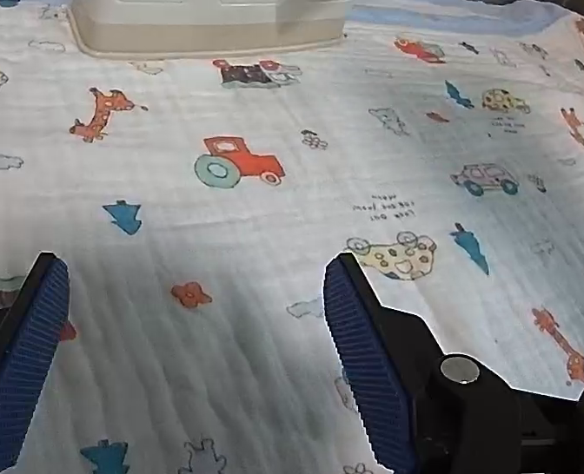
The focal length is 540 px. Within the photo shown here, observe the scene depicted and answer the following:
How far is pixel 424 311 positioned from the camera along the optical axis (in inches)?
9.64

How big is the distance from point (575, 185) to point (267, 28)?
0.253m

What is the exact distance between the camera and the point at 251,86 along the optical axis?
12.03 inches

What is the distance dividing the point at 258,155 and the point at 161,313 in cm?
10.5

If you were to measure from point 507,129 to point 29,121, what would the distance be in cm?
32.2

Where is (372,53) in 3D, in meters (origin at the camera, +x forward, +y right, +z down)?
(0.379, 0.063, -0.133)

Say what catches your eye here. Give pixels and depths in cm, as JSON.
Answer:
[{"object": "patterned cloth", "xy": [17, 174], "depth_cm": 21.3}]

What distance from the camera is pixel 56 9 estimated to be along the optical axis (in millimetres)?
293

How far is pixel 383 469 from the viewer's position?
0.192m

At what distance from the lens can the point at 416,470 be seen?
74 mm

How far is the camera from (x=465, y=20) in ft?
1.584

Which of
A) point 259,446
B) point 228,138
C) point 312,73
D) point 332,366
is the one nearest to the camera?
point 259,446

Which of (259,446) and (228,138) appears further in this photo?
(228,138)

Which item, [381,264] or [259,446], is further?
[381,264]

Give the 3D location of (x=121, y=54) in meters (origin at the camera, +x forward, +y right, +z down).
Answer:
(0.284, -0.098, -0.104)

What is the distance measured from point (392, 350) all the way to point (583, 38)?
0.589 meters

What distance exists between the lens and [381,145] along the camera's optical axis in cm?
31.0

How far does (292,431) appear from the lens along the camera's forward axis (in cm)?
19.1
